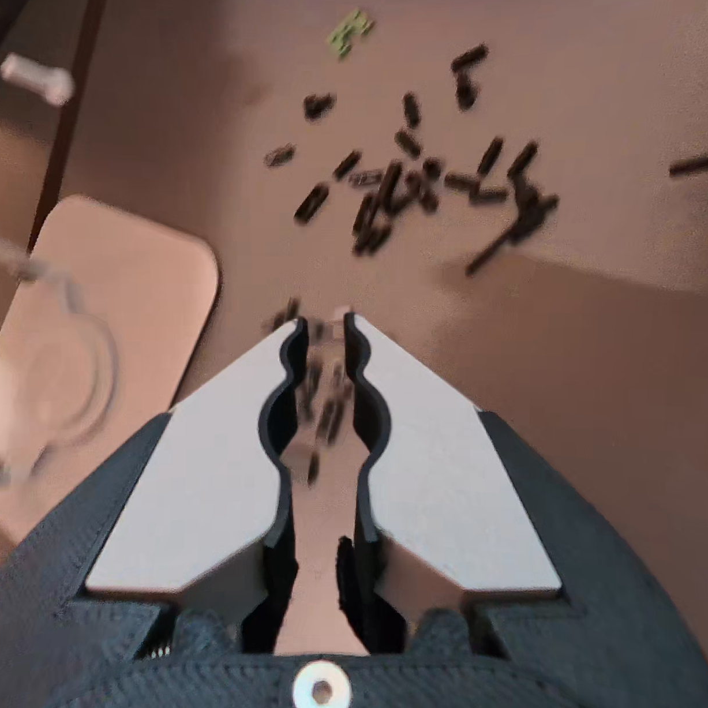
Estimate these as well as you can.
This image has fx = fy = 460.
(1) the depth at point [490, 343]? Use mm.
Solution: ~214 mm
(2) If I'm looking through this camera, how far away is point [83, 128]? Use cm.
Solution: ~33.3 cm
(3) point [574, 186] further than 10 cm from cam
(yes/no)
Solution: yes
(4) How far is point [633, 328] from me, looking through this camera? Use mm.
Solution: ~197 mm
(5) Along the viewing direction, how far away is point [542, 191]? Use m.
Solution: ~0.217 m
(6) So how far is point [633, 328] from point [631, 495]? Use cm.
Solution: ~6.7 cm
